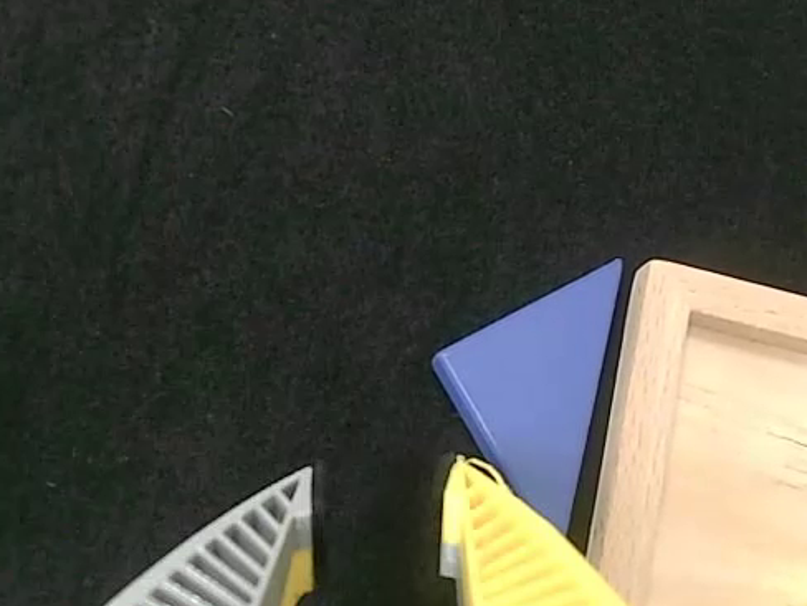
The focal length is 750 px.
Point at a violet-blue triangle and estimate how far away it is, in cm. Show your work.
Location: (541, 386)
Edges: (432, 360), (595, 395)
Size in pixels = sqrt((595 - 432)**2 + (395 - 360)**2) = 167 px
True size ~ 3.4 cm
Depth = focal length * true size / size in pixels = 750 * 3.4 / 167 = 15.3 cm
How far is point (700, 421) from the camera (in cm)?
16.3
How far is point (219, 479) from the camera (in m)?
0.151
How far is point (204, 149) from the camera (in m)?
0.167
